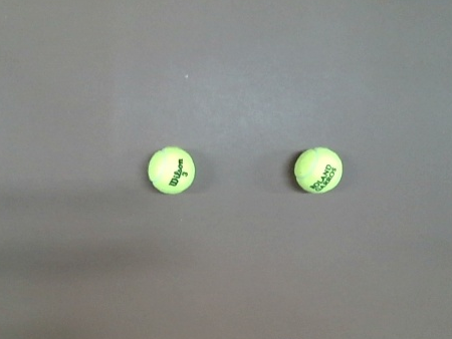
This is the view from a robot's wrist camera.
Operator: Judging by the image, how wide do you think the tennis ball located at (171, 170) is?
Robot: Just about 2.6 in.
